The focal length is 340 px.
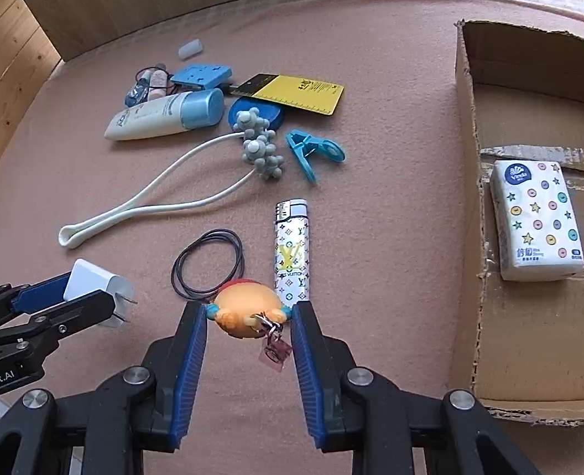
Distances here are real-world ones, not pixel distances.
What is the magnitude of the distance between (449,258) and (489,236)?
0.03 m

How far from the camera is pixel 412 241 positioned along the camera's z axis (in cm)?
21.5

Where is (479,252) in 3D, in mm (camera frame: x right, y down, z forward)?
(90, 8, 146)

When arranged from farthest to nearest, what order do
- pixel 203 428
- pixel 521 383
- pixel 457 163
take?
pixel 457 163 > pixel 203 428 > pixel 521 383

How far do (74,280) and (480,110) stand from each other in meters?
0.32

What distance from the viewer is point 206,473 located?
186 millimetres

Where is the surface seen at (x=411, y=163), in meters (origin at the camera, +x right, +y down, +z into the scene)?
(0.089, -0.053, 0.236)

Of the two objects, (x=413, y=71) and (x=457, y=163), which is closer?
(x=457, y=163)

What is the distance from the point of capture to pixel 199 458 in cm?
19.1

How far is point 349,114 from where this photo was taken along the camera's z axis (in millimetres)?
265

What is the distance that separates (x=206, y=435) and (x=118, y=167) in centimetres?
27.0

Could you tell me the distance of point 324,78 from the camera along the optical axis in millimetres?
288

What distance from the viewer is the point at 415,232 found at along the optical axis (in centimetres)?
21.7

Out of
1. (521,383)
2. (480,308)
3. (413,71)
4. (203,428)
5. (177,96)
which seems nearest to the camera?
(480,308)

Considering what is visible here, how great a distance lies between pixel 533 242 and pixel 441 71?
0.586 feet

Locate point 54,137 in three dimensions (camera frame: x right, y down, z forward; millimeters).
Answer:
(-340, -145, 392)

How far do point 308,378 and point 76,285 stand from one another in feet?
0.57

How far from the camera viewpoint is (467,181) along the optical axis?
7.88 inches

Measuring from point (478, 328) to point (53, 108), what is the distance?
2.013ft

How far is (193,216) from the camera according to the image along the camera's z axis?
267 mm

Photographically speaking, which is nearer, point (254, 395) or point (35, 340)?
point (35, 340)

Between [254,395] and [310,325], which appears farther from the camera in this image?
[254,395]

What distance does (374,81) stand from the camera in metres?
0.27
